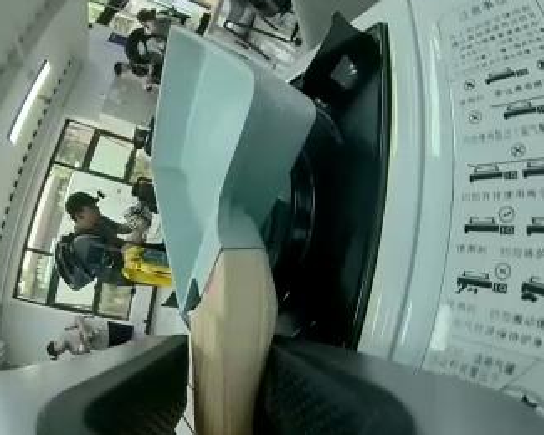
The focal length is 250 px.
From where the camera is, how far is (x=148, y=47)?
963mm

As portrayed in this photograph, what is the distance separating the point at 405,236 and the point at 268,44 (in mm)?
2689

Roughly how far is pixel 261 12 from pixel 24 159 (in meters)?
4.439

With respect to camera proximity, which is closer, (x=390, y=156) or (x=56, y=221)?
(x=390, y=156)

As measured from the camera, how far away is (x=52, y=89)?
321.9 cm

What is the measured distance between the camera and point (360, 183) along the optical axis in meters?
0.111

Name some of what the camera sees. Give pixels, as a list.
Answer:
- pan [208, 146]
- handle [228, 355]

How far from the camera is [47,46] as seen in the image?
89.83 inches

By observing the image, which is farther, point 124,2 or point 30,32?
point 124,2

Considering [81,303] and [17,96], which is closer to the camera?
[17,96]

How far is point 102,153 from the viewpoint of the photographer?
4.073 meters

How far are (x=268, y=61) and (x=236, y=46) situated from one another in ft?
1.200

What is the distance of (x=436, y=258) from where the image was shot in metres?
0.080

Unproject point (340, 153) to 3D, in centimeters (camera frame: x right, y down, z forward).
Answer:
(3.4, -3.2, 12.4)

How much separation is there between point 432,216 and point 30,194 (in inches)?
209.75

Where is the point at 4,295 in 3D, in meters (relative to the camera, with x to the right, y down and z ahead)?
(-4.503, 1.399, 2.771)

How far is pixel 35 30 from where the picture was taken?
1.859m

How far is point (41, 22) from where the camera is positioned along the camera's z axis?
6.154 feet
